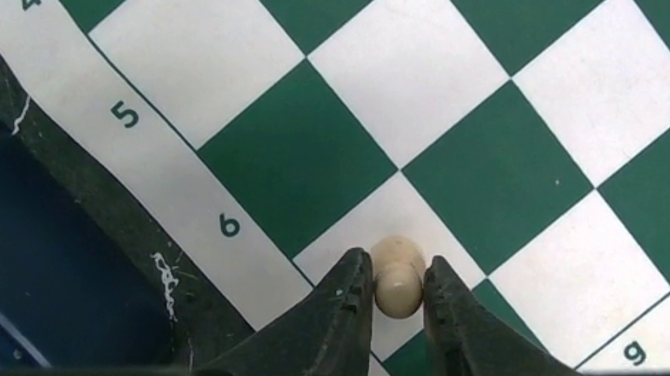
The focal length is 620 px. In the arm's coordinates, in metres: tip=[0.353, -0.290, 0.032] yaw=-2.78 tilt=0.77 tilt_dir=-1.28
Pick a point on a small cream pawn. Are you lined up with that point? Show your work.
Small cream pawn: pixel (397, 258)
Spot straight below the gripper: (395, 267)
Error right in the image ≈ 0.001 m
Error up in the image ≈ 0.002 m
Image right, in the arm's axes = (cos(yaw), sin(yaw)) = (cos(-2.78), sin(-2.78)) = (-0.935, -0.354)
Image up, in the arm's axes = (-sin(yaw), cos(yaw)) = (0.354, -0.935)
Move = error right × image right + error up × image up = 0.001 × (-0.935, -0.354) + 0.002 × (0.354, -0.935) = (0.000, -0.002) m
Target = tip + move = (0.353, -0.290) + (0.000, -0.002) = (0.353, -0.292) m
Distance to move = √(0.000² + (-0.002)²) = 0.002 m
Lined up (within 0.02 m)? 0.002 < 0.02, so yes
